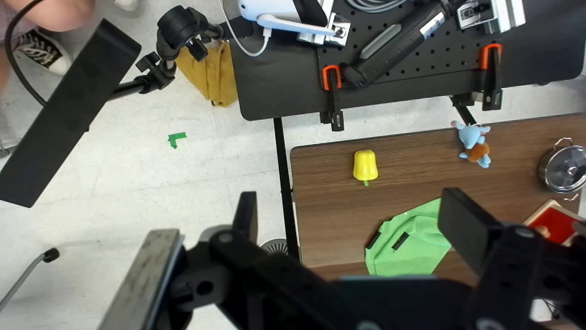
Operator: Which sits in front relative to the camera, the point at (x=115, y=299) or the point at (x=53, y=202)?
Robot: The point at (x=115, y=299)
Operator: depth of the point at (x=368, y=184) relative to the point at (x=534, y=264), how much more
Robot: 0.63 meters
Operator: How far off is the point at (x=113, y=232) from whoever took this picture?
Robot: 1.41 meters
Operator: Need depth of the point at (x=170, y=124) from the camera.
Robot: 1.29 meters
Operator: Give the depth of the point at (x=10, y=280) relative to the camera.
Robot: 1.45 meters
